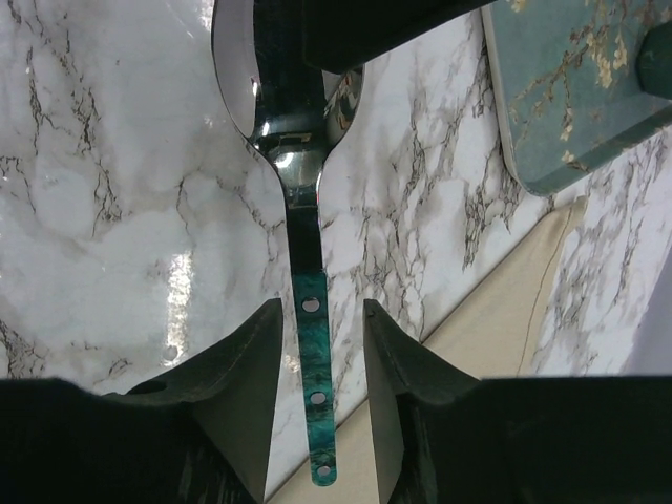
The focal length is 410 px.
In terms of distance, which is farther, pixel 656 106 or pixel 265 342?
pixel 656 106

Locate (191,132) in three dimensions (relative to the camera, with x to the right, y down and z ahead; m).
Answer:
(-0.081, -0.067, 0.227)

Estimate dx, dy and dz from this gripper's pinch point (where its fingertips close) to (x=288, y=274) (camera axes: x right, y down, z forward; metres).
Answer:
(-0.028, -0.006, 0.125)

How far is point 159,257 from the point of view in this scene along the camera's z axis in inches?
9.25

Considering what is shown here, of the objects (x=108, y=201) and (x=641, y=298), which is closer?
(x=108, y=201)

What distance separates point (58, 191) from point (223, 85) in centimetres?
14.0

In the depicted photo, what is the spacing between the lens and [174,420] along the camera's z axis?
0.178 feet

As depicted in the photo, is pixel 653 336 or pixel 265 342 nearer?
pixel 265 342

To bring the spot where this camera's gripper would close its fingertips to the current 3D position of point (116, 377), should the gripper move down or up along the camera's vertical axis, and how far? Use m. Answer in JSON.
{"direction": "down", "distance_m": 0.053}

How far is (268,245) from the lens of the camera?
0.863 ft

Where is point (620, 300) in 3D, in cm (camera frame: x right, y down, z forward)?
(32.9, 5.5, 47.8)

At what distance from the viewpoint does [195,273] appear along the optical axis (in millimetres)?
246

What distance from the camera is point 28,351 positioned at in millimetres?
216

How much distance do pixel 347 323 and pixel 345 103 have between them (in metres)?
0.208

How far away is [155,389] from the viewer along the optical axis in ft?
0.240

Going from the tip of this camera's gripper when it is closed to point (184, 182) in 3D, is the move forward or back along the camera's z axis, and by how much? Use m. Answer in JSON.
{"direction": "forward", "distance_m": 0.082}

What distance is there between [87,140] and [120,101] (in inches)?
1.01

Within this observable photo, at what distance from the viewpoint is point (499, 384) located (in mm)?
34

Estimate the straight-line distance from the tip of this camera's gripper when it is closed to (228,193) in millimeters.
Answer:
125

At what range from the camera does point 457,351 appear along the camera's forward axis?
36.5 cm

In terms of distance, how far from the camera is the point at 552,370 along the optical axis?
0.447m

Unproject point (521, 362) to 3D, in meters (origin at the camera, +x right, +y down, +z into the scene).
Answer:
(0.184, 0.110, 0.414)

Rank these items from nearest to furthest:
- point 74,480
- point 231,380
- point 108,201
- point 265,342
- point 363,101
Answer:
point 74,480 → point 231,380 → point 265,342 → point 108,201 → point 363,101

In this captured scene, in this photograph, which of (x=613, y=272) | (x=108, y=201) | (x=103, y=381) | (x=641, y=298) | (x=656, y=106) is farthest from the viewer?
(x=641, y=298)

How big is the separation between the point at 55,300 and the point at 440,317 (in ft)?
0.894

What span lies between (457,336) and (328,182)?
0.607ft

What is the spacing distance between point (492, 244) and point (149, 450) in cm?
34.3
